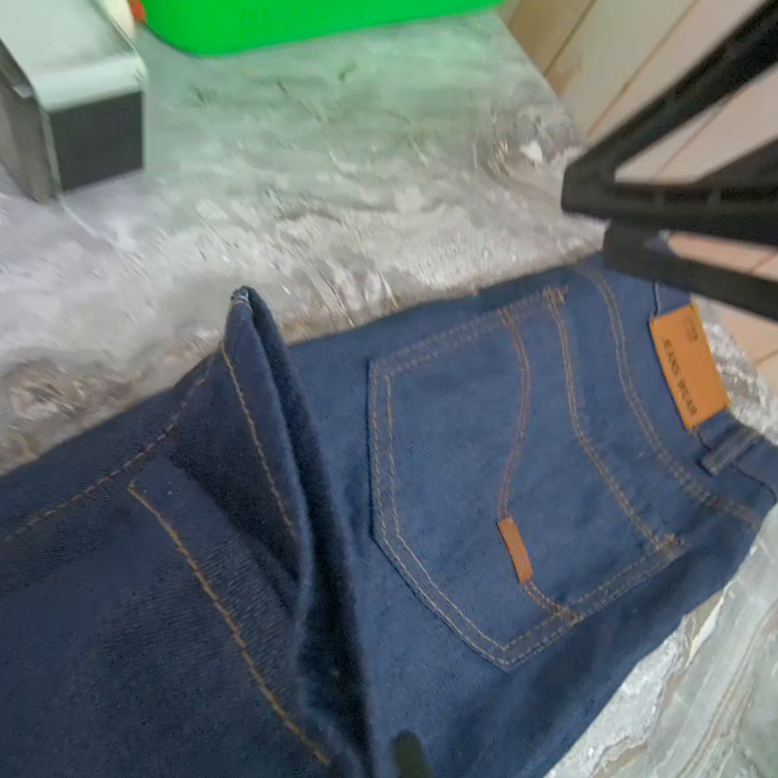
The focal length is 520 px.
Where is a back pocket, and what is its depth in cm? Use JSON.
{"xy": [522, 532], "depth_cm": 26.4}
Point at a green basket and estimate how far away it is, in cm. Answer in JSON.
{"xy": [212, 22], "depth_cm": 26.2}
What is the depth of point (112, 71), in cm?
20.6
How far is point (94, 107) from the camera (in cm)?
20.5
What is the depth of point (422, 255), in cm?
31.6
